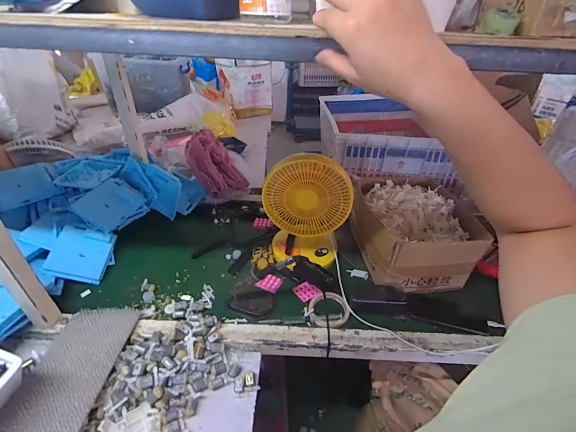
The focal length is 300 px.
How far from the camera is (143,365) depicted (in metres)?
0.571

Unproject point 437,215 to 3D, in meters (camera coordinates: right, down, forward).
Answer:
(0.410, -0.002, 0.824)

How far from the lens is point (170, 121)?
1458 millimetres

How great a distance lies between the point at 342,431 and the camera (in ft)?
3.698

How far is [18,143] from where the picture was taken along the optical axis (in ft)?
3.364

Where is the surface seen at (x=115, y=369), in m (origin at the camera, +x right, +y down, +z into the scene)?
(-0.333, 0.296, 0.578)

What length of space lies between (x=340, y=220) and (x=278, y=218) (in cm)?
15.5

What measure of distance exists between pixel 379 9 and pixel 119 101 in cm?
91.4

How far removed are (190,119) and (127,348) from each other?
117.4 cm

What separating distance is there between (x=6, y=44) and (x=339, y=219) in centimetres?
63.7

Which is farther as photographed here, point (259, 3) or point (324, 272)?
point (324, 272)

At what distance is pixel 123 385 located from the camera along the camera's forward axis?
1.830ft

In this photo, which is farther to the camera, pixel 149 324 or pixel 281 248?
pixel 281 248

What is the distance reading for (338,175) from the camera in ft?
2.220

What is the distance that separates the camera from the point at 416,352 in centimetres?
64.4

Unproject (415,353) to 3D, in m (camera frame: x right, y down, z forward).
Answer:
(0.275, 0.296, 0.645)

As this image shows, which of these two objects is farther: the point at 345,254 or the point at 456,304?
the point at 345,254

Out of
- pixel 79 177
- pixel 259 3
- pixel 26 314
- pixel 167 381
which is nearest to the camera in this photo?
pixel 259 3

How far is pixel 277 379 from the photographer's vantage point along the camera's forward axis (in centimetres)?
103.1

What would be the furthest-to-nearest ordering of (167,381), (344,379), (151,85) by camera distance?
(151,85), (344,379), (167,381)

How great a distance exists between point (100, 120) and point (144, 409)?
5.382 feet

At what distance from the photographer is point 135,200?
88.7 centimetres

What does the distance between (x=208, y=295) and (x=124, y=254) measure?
31.0 cm
